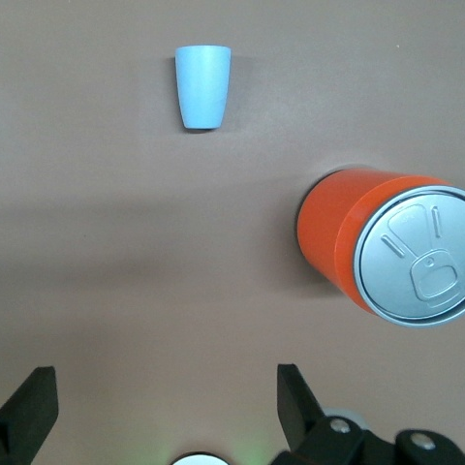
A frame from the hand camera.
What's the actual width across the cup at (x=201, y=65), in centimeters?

Approximately 7.1cm

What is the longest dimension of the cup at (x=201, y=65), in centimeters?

Approximately 10.8cm

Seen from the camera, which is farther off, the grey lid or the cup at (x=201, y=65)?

The cup

